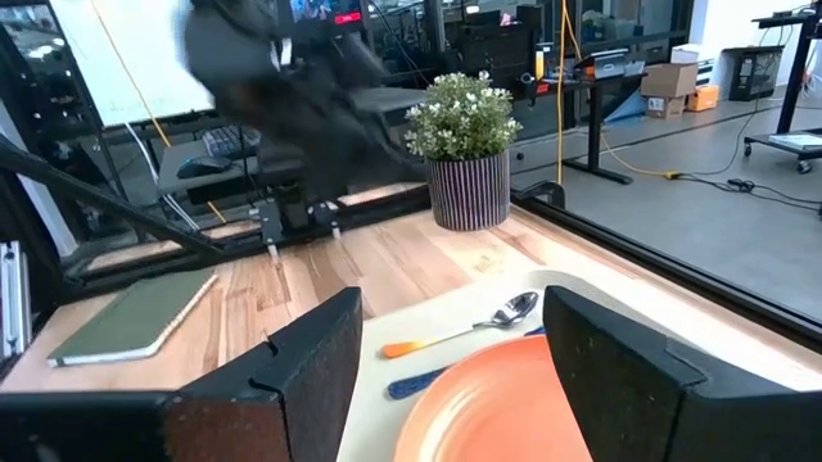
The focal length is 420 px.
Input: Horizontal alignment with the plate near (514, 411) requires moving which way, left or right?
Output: Right
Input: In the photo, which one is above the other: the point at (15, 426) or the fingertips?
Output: The fingertips
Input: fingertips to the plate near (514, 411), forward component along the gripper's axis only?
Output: Around 7.1 in
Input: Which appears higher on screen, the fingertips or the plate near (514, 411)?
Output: The fingertips
